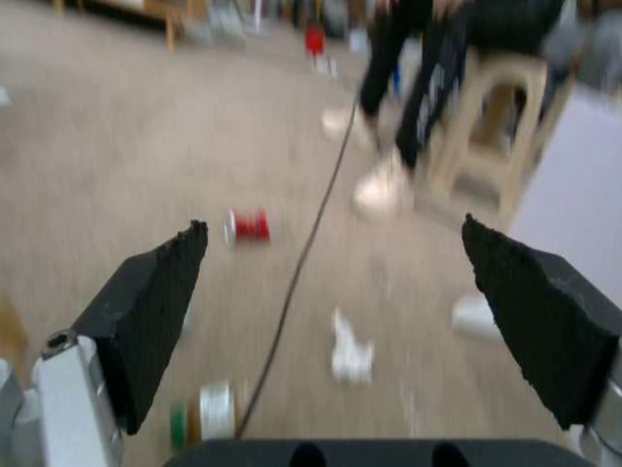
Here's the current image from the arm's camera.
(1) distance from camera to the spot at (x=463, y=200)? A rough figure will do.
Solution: 130 cm.
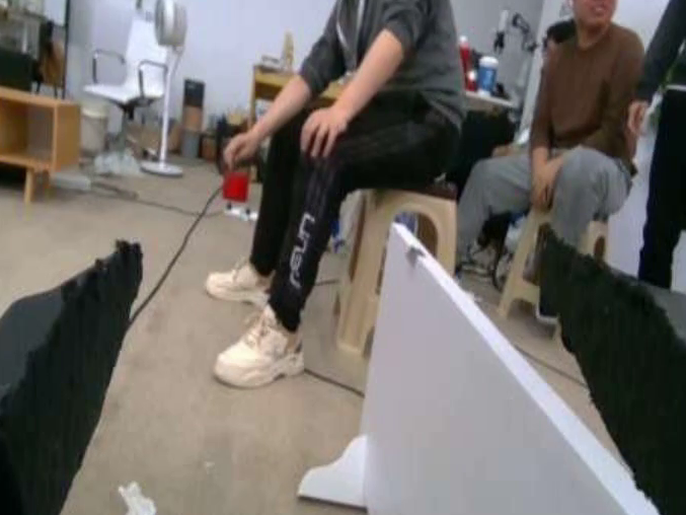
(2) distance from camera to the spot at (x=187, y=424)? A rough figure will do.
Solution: 108 cm.
